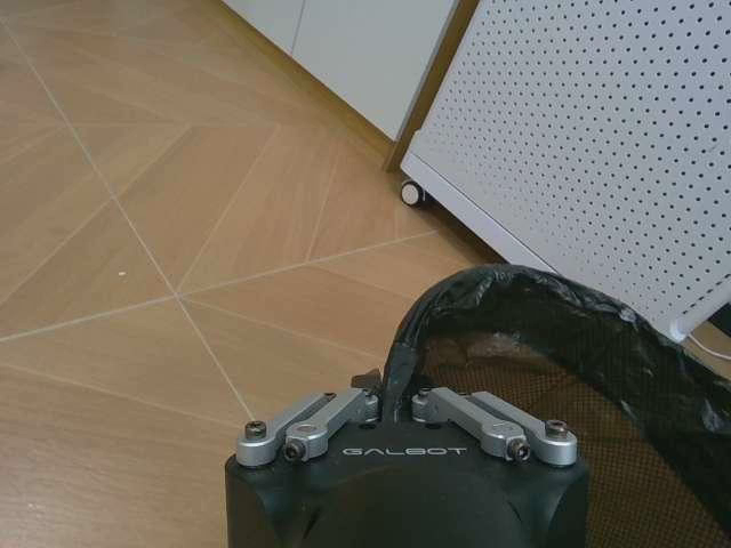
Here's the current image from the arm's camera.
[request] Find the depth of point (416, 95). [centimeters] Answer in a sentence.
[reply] The estimated depth of point (416, 95) from the camera is 95.9 cm.
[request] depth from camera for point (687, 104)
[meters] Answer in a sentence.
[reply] From the viewpoint of this photo, point (687, 104) is 0.619 m away.
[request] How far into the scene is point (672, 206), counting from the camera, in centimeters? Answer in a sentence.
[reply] The estimated depth of point (672, 206) from the camera is 65.7 cm.
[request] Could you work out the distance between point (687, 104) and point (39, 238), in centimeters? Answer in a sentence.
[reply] Measured point to point, point (687, 104) and point (39, 238) are 87.7 cm apart.
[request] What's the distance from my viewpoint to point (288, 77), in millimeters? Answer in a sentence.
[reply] Along the camera's viewing axis, point (288, 77) is 1258 mm out.
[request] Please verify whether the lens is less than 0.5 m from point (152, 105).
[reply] nope
